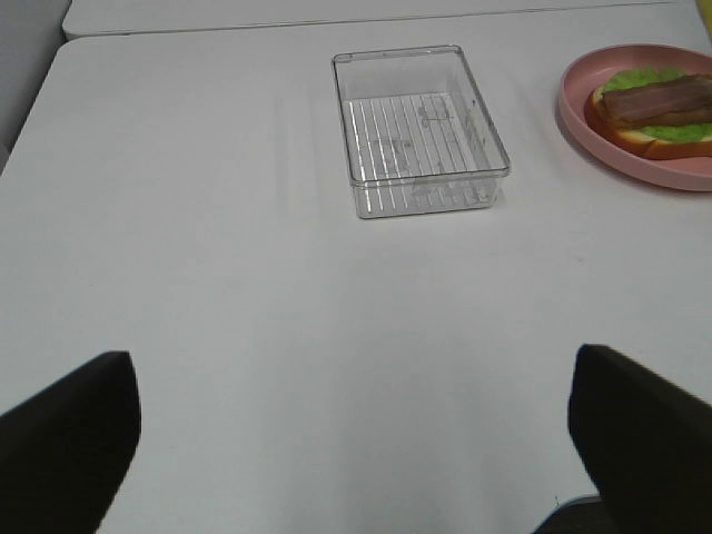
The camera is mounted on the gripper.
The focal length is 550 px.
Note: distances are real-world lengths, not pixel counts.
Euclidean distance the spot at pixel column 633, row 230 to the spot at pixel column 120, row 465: 45.8 cm
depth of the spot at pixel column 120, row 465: 11.2 cm
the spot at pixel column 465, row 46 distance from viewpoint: 65.6 cm
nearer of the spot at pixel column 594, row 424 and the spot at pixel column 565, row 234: the spot at pixel column 594, row 424
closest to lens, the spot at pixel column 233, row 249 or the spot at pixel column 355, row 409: the spot at pixel column 355, row 409
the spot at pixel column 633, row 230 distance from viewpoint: 46.7 cm
